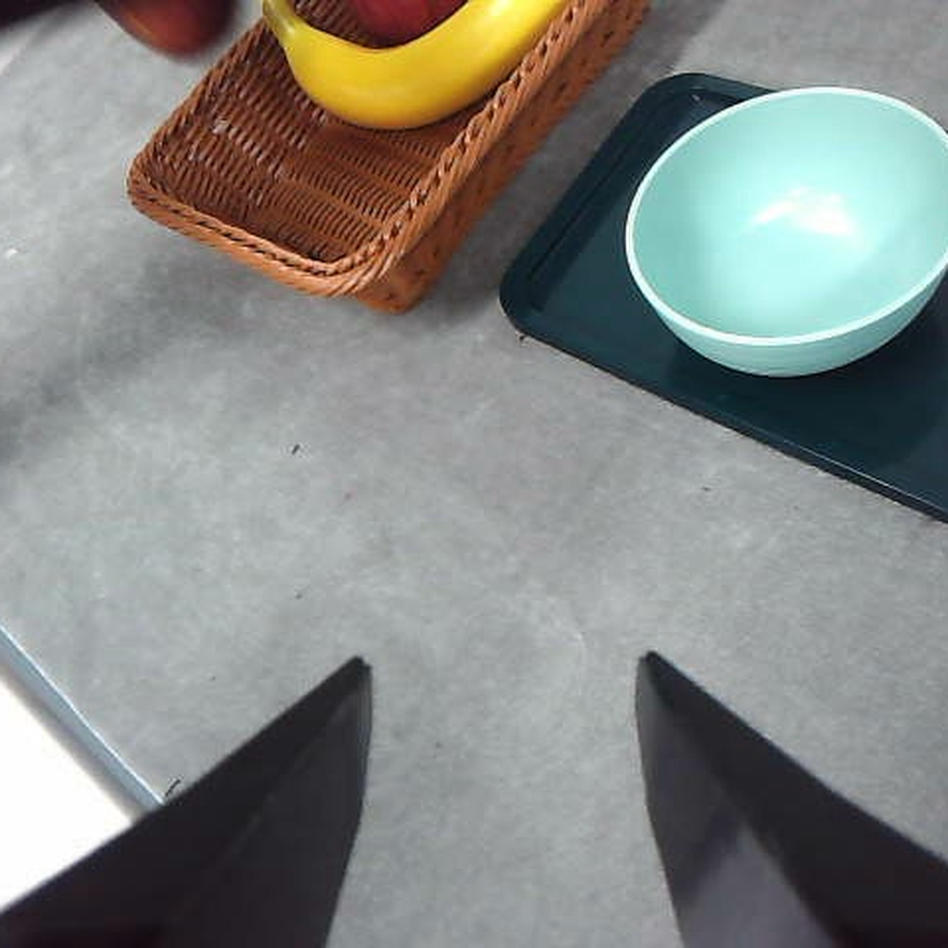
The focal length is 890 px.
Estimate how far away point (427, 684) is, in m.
0.352
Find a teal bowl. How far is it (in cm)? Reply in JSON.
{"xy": [796, 226], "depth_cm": 38.3}
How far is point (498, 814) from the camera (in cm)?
32.1
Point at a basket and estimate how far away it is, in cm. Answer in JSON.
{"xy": [336, 208], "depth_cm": 48.4}
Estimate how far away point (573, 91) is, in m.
0.467
